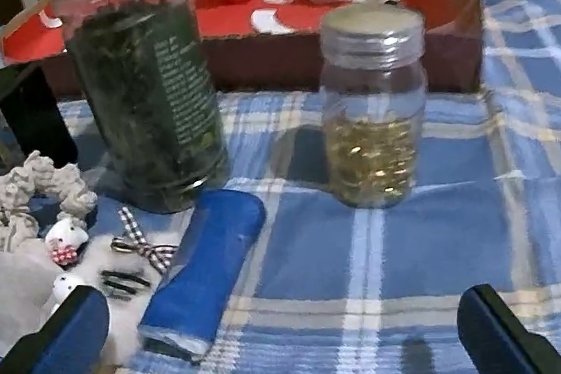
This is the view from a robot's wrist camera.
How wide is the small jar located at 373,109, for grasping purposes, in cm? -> About 4.1 centimeters.
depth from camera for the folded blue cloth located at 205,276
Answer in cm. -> About 14.3 centimeters.
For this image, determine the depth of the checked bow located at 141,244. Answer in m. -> About 0.164 meters.
